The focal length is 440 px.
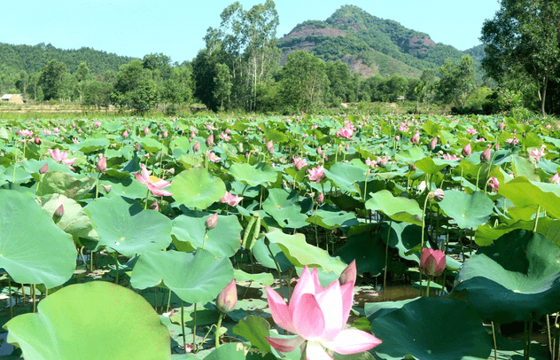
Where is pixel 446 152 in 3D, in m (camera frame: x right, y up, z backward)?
(1.46, 0.24, -3.86)

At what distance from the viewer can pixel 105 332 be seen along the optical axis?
596 millimetres

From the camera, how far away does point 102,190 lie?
2172mm

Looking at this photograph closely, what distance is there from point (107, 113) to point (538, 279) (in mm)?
19730

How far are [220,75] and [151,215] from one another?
34.6m

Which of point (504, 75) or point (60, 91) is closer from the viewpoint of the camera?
point (504, 75)

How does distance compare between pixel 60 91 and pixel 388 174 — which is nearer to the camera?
pixel 388 174

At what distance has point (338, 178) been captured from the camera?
2.36 m

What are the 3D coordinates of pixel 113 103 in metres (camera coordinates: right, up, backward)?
(-12.93, 5.97, -34.22)

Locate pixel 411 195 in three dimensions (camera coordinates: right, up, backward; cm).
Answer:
(68, -8, -228)

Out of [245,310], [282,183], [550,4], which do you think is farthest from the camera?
[550,4]

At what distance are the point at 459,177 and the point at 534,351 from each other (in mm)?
1450

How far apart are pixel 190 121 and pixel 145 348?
8439 mm

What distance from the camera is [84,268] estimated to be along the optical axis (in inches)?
79.6

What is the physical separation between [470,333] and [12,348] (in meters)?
1.28

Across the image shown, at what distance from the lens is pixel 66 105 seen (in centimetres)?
4675

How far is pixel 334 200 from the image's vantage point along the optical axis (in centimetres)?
248

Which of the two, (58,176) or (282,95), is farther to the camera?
(282,95)

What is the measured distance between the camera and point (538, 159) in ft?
7.64

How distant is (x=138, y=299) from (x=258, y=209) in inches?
73.6

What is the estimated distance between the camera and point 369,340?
52 centimetres

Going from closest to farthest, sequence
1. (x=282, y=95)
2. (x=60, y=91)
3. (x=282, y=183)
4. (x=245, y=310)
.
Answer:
(x=245, y=310)
(x=282, y=183)
(x=282, y=95)
(x=60, y=91)

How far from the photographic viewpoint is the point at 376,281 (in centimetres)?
198
